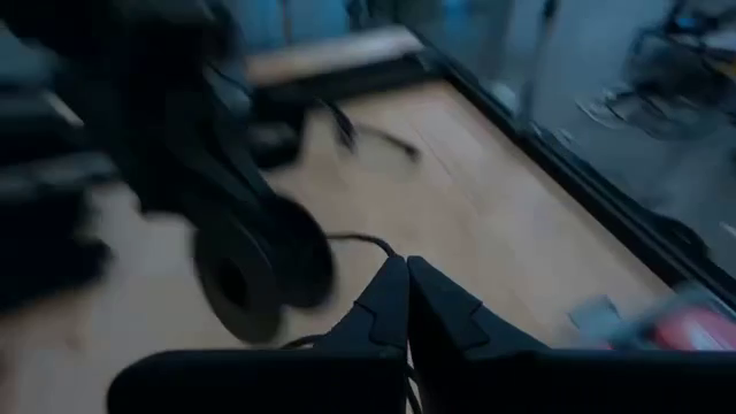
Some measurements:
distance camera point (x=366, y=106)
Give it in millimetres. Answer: 519 millimetres.
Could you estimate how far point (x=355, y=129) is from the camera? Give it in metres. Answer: 0.484 metres.
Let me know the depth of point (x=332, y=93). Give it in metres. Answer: 0.518 metres.
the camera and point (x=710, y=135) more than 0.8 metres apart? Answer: Yes.
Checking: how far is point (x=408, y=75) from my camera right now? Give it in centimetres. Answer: 54.6 centimetres.
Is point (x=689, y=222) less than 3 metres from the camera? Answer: Yes.
